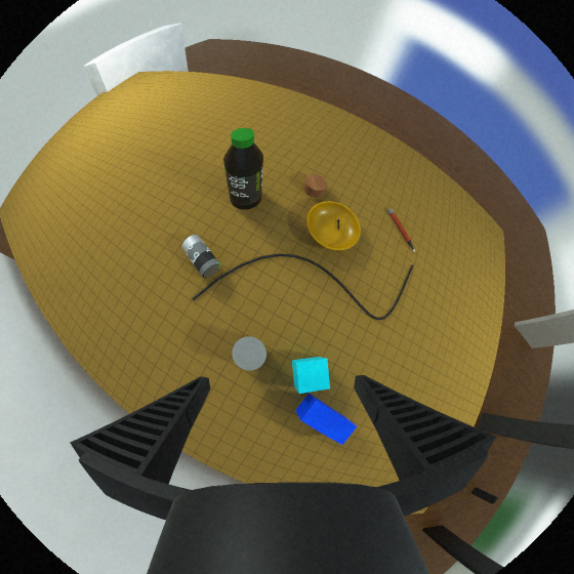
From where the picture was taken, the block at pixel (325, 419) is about 0.250 m away.
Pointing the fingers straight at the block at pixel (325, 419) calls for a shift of 0.056 m to the right and 0.136 m down.
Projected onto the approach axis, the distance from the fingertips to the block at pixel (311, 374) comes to 0.143 m.
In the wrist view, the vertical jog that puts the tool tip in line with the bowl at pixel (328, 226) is 0.124 m up.
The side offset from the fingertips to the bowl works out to 0.082 m to the right.
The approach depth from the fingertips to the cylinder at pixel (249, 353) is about 0.137 m.
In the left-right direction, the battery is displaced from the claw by 0.114 m to the left.
